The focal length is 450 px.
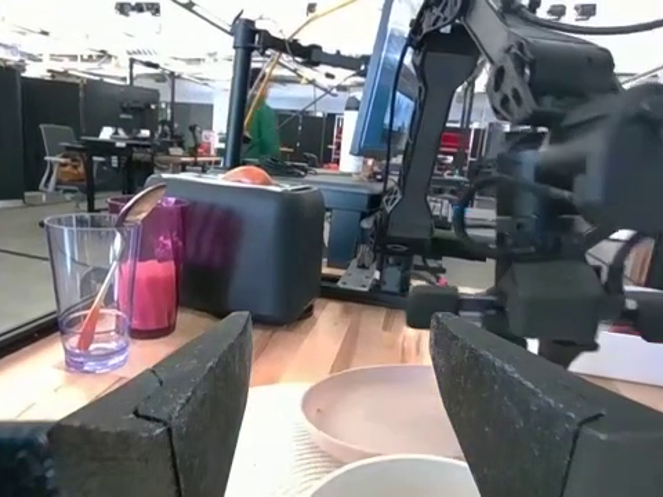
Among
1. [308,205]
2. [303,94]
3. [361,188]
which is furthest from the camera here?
[303,94]

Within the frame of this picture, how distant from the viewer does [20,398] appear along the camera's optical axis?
0.373 m

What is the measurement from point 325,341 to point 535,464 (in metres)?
0.495

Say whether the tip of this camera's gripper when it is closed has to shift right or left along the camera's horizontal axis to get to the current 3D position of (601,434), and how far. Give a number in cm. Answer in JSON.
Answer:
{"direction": "right", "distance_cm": 3.1}

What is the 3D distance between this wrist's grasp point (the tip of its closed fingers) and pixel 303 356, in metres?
0.414

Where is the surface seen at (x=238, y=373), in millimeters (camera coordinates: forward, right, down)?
(89, -19, 25)

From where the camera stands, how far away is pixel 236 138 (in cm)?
115.0

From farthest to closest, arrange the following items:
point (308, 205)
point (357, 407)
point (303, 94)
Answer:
point (303, 94)
point (308, 205)
point (357, 407)

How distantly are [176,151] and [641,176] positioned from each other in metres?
5.182

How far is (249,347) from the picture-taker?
0.100 m

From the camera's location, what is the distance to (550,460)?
65 millimetres

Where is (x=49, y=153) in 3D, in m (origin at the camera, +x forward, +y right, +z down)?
(4.935, -3.264, -1.094)

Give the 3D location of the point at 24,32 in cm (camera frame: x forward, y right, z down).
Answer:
(515.5, -372.8, -262.4)

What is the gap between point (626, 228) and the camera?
25.5 centimetres

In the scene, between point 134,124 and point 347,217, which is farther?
point 134,124

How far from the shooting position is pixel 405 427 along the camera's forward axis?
1.255ft

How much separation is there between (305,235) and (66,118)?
5884mm

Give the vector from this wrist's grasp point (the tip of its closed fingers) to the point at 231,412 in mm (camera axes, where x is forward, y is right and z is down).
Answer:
(-24, -22, 12)

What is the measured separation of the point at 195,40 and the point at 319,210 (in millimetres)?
5303

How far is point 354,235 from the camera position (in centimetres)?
104.5

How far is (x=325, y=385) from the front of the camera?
1.298ft

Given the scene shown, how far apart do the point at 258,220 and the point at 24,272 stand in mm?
3741

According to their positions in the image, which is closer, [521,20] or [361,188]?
[521,20]

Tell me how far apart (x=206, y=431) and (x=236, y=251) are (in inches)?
19.79

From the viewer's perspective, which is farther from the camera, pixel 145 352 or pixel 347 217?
pixel 347 217

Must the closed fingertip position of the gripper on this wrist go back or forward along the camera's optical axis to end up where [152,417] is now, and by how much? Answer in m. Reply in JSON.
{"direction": "back", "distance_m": 0.052}

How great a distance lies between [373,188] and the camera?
1.064 m
